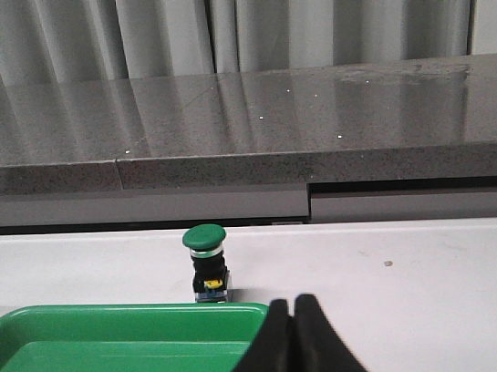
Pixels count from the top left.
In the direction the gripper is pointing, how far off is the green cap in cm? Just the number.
25.8
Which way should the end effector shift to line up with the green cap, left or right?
left
